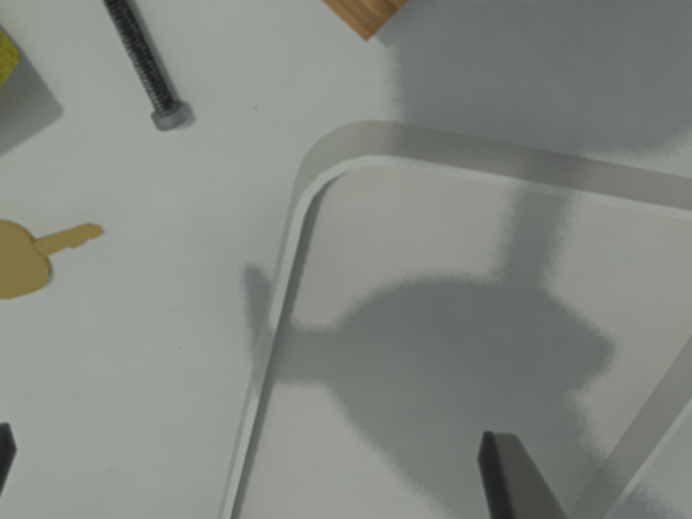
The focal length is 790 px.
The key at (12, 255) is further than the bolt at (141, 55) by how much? 40 mm, approximately.
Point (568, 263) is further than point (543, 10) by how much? 44 mm, approximately.
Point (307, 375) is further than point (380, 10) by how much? 98 mm, approximately.
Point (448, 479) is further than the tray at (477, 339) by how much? 43 mm, approximately.
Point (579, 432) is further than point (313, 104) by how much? 77 mm, approximately.
